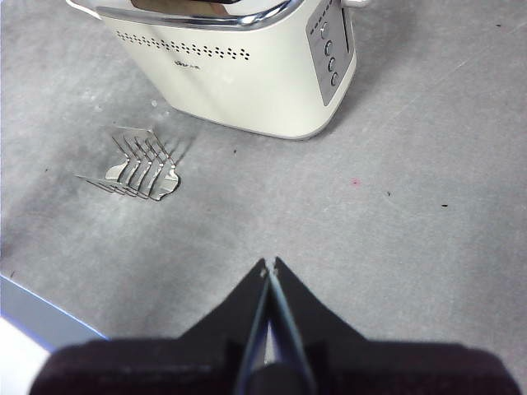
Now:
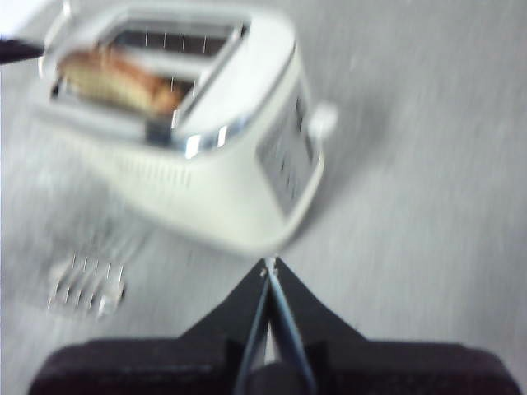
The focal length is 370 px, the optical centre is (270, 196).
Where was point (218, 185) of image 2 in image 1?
[273, 59]
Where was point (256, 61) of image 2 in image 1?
out of view
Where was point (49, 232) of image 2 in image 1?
[101, 141]
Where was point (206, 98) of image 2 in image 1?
out of view
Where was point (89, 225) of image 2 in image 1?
[138, 133]
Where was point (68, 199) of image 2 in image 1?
[114, 112]
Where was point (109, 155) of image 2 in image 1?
[171, 42]
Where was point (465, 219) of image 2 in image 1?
[487, 101]
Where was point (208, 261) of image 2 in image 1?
[252, 153]
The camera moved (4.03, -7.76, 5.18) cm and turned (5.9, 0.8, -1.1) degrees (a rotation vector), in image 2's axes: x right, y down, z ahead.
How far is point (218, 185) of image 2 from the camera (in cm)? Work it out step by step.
In image 1: (273, 59)
Lens distortion: small
Without the rotation = (273, 59) rotated by (-5.9, -0.8, 1.1) degrees = (270, 101)
Shift in y = 101 - 185 = -84 px
Pixels from centre = 101 - 196 = -95 px
Depth = (focal length * move down - pixels from centre * move ahead) / shift = (370 * (-7.76) - (-95) * 5.18) / (-84) = (-2871.2 - (-492.1)) / (-84) = -2379.1 / (-84) = 28.3 cm
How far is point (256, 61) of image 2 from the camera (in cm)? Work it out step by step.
In image 1: out of view, so can't triangulate
Depth by eye ≈ 27.9 cm
